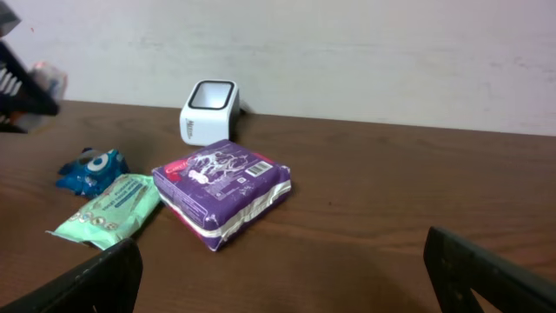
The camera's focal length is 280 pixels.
- Which is at less depth: point [464, 29] or point [447, 188]?
- Checking point [464, 29] against point [447, 188], the one with less depth is point [447, 188].
- Which is at less depth: point [94, 139] or point [299, 299]?
- Checking point [94, 139] against point [299, 299], the one with less depth is point [299, 299].
- Which is at less depth: point [390, 202] or point [22, 35]?
- Checking point [390, 202] against point [22, 35], the one with less depth is point [390, 202].
- How far back from the lens is point [469, 143]?
- The distance between the lens and point [469, 143] is 0.514 m.
